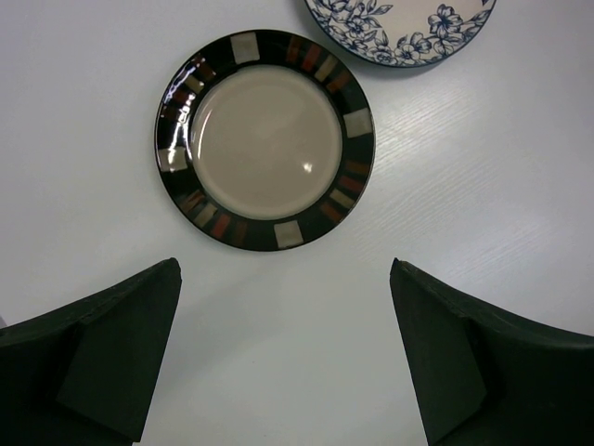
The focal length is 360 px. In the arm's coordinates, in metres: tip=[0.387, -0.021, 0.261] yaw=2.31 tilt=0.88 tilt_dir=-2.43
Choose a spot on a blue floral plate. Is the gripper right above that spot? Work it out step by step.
Blue floral plate: at (403, 32)
Going straight down, the gripper lands at: (287, 243)
Gap right in the image: about 0.128 m
Gap up in the image: about 0.226 m
Image right, in the arm's axes = (cos(yaw), sin(yaw)) = (cos(2.31), sin(2.31)) = (-0.674, 0.739)
Image up, in the arm's axes = (-sin(yaw), cos(yaw)) = (-0.739, -0.674)
Move = gap right * image right + gap up * image up = 0.128 * (-0.674, 0.739) + 0.226 * (-0.739, -0.674) = (-0.253, -0.058) m
New position = tip + move = (0.387, -0.021) + (-0.253, -0.058) = (0.134, -0.079) m
Distance to move = sqrt((-0.253)^2 + (-0.058)^2) = 0.260 m
Lined up (within 0.02 m)? 0.260 >= 0.02, so no
